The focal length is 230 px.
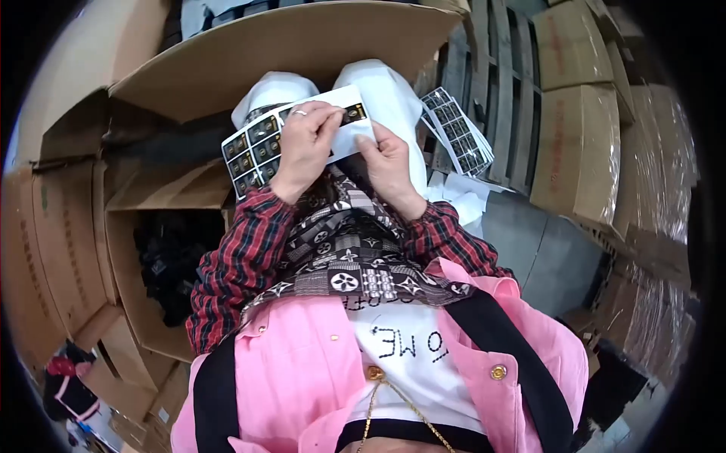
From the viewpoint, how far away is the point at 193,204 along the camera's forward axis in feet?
1.670

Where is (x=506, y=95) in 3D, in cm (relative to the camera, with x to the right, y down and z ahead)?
(58.1, -54.0, 60.1)

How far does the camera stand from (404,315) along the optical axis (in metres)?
0.184

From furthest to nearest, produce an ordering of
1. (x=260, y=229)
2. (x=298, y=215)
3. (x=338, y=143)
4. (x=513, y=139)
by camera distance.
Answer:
(x=513, y=139), (x=298, y=215), (x=338, y=143), (x=260, y=229)

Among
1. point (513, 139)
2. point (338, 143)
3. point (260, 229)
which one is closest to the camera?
point (260, 229)

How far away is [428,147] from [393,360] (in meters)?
0.657

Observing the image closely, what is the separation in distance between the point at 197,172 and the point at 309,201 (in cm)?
45.2

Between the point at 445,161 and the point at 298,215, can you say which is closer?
the point at 298,215

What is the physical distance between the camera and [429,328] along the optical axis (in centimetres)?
17.5

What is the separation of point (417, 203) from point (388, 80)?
193mm

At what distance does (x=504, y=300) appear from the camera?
174 mm

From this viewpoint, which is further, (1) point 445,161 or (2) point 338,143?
(1) point 445,161

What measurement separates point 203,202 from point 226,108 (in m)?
0.260

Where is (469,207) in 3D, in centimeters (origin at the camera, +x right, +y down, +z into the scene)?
(44.5, -11.8, 79.2)

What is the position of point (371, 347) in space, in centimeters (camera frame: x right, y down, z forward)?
(1.5, 8.0, 15.9)

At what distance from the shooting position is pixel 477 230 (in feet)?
2.754

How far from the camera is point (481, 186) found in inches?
31.12

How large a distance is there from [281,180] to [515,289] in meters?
0.275

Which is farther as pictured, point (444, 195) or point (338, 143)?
point (444, 195)

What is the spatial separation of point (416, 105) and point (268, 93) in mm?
243

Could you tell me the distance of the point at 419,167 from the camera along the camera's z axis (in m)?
0.361

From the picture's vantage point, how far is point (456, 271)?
8.77 inches

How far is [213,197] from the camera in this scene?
53.2 centimetres
